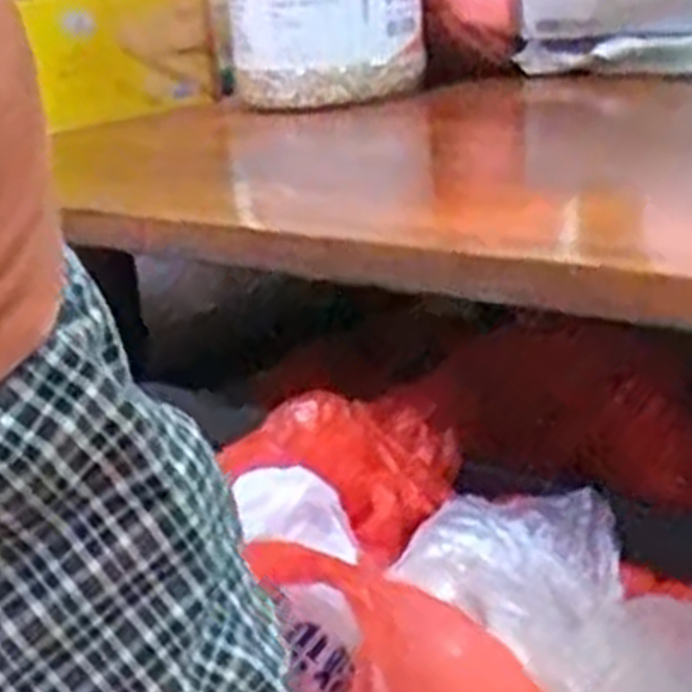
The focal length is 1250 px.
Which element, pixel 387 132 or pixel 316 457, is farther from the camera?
pixel 387 132

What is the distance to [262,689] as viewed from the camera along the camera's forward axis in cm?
30.6

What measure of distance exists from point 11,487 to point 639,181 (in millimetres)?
739

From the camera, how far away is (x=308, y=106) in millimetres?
914

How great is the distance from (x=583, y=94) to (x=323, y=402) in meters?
0.429

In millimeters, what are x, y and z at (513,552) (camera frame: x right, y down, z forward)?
(70, 86, 515)

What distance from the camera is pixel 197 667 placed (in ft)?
0.958

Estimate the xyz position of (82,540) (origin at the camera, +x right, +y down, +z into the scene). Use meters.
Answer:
(-0.057, 0.042, 0.267)

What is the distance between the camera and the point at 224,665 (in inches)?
11.71

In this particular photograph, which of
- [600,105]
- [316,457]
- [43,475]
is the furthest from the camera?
[600,105]

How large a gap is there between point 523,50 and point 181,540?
2.442 ft

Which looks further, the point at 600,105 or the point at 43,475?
the point at 600,105

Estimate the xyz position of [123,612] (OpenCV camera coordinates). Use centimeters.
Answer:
(-5.0, 6.0, 27.5)

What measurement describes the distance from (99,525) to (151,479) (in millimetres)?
15

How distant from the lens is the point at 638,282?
444 millimetres

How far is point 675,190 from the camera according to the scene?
896mm

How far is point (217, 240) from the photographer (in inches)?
23.00

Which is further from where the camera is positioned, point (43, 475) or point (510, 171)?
point (510, 171)

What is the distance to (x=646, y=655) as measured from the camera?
17.83 inches

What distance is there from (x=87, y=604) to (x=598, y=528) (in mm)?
297

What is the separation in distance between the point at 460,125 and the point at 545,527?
1.667 feet

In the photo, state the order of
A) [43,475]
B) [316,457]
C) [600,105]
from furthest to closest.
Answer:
[600,105] > [316,457] > [43,475]

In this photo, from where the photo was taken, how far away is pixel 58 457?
248 millimetres
